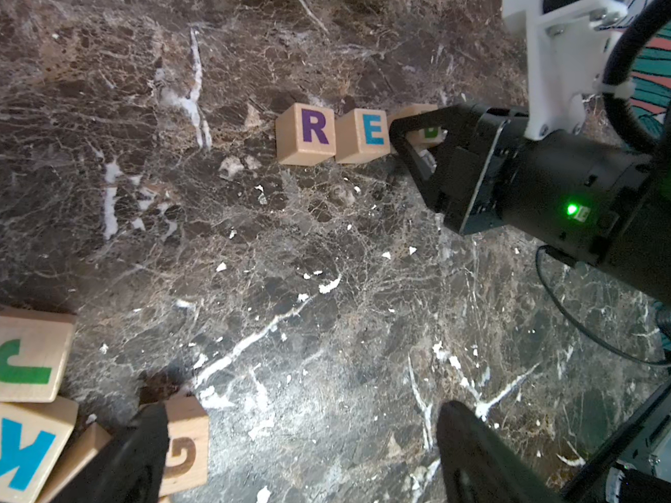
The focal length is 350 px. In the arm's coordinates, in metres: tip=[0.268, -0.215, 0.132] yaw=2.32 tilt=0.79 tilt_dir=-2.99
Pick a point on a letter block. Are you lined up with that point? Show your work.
Letter block: at (24, 347)
Where the gripper would land if lowered straight down: (195, 347)
Error right in the picture ≈ -0.073 m
Error up in the picture ≈ 0.011 m
Picture right, in the arm's axes = (cos(yaw), sin(yaw)) = (cos(2.32), sin(2.32)) = (-0.681, 0.732)
Picture up, in the arm's axes = (-sin(yaw), cos(yaw)) = (-0.732, -0.681)
Move = error right · picture right + error up · picture up = -0.073 · (-0.681, 0.732) + 0.011 · (-0.732, -0.681) = (0.042, -0.061) m
Goal = tip + move = (0.268, -0.215) + (0.042, -0.061) = (0.310, -0.276) m
Length of the move = √(0.042² + (-0.061)²) = 0.074 m
Lined up (within 0.02 m)? 0.074 ≥ 0.02, so no
